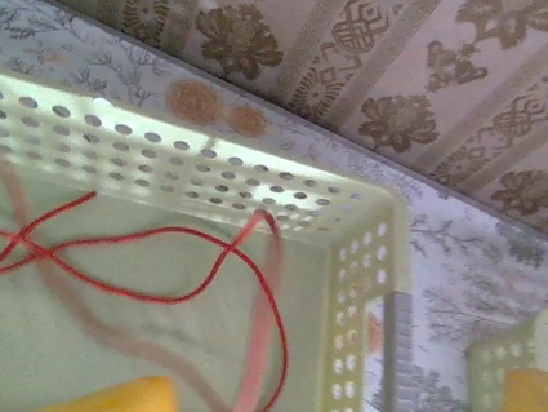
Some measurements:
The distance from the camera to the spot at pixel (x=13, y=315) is 0.277 m.
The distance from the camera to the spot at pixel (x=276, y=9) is 0.350 m.
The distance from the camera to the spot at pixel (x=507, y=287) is 0.400 m.
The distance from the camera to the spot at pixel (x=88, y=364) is 0.278 m.
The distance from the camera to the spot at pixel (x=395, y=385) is 0.244 m.
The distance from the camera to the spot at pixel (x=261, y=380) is 0.301 m.
